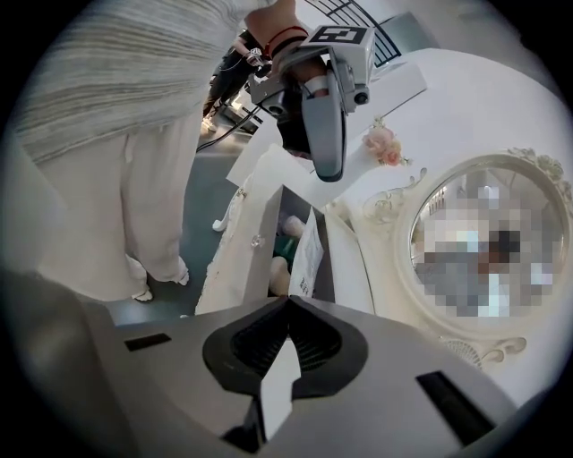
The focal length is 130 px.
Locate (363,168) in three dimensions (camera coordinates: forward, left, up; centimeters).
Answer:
(32.0, -20.3, 16.4)

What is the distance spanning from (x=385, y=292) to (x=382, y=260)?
0.329 feet

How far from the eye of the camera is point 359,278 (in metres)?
0.263

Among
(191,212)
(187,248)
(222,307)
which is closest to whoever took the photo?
(222,307)

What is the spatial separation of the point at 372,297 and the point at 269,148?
1.834ft

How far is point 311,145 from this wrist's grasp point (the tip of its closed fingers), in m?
0.136

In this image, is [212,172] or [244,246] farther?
[212,172]

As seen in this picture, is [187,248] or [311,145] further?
[187,248]

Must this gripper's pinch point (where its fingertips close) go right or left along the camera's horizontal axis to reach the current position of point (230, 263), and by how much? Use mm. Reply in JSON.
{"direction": "left", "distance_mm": 74}

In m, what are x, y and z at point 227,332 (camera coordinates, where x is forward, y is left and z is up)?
(0.051, 0.028, -0.049)

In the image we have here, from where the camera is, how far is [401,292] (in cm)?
28.7

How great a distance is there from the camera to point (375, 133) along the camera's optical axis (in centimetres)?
26.0

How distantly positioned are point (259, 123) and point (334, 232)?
1.029 meters

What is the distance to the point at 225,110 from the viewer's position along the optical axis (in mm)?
1627

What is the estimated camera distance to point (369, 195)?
525mm

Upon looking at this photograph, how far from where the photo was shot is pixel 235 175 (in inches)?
46.49

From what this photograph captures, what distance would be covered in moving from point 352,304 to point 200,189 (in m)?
1.271

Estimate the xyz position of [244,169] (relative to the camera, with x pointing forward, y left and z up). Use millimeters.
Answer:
(1110, 387, 530)

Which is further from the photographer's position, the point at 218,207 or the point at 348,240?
the point at 218,207

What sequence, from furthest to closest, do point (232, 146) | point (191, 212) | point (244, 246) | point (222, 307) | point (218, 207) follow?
1. point (232, 146)
2. point (218, 207)
3. point (191, 212)
4. point (244, 246)
5. point (222, 307)

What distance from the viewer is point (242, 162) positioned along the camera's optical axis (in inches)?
42.22

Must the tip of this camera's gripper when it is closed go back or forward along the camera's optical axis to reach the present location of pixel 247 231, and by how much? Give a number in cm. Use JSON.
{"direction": "forward", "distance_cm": 11.5}

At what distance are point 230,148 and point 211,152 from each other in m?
0.298

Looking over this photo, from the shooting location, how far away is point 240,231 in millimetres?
214

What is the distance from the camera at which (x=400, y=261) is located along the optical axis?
32.4 cm

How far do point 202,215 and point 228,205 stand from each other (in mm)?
245

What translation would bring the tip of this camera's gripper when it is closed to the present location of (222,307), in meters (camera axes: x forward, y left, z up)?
(0.034, 0.073, -0.041)
